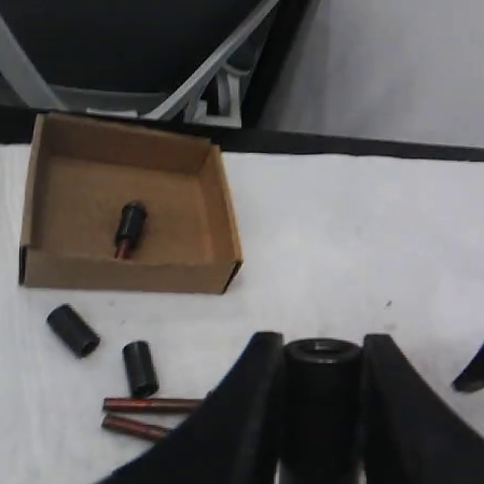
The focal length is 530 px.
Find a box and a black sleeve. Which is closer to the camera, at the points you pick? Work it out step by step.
Box: at (219, 215), depth ≈ 46.9 cm
Black sleeve: at (319, 406), depth ≈ 10.6 cm
Depths: 10.6 < 46.9
Closer: black sleeve
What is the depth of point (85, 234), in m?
0.43
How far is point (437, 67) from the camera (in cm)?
107.4
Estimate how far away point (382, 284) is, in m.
0.54
